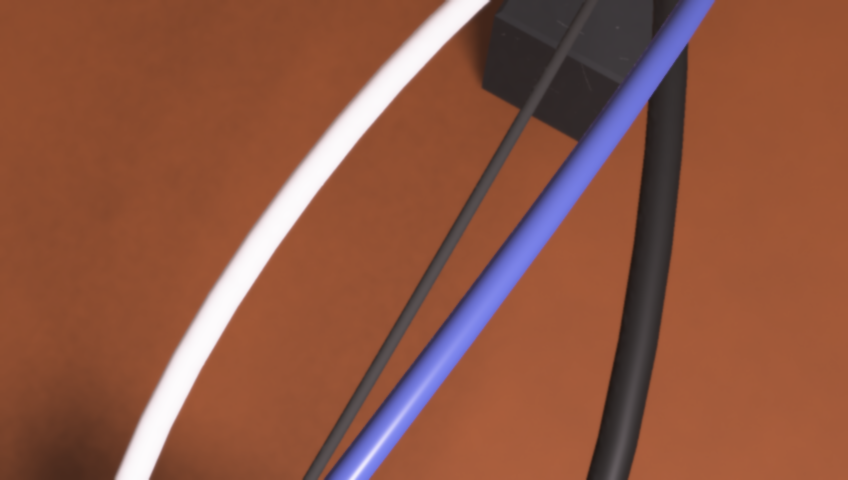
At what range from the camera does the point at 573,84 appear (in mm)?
504

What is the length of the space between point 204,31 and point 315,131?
73mm

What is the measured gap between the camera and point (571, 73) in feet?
1.628

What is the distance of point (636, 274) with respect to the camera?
0.331m

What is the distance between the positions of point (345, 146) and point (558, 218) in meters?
0.134

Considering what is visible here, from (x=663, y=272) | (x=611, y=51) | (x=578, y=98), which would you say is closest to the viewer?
(x=663, y=272)

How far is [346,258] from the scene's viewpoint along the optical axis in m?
0.541

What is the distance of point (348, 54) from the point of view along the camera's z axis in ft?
1.860

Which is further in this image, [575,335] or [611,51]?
[575,335]

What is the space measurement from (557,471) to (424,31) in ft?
0.772

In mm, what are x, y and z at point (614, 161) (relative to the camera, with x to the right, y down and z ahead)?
(88, -36, 556)

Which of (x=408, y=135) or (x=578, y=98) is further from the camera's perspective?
(x=408, y=135)

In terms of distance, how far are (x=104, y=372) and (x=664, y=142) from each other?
0.291 meters

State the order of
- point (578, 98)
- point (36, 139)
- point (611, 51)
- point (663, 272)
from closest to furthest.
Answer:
point (663, 272)
point (611, 51)
point (578, 98)
point (36, 139)

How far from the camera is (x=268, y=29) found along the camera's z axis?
56.9 cm

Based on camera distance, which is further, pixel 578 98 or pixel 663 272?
pixel 578 98

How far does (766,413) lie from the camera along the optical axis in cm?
52.8

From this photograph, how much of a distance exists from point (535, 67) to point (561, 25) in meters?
0.030

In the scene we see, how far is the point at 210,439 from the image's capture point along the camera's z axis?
0.519 m

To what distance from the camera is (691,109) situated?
564 mm

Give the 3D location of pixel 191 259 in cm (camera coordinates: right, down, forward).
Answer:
(-10.4, 0.9, 54.0)

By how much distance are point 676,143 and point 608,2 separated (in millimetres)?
163

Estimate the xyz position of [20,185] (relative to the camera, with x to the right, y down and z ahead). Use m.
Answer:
(-0.183, -0.025, 0.547)
